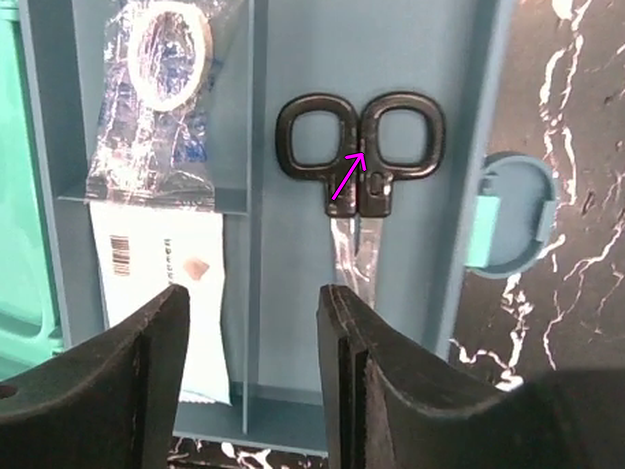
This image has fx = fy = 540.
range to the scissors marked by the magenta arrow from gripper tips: 80 mm
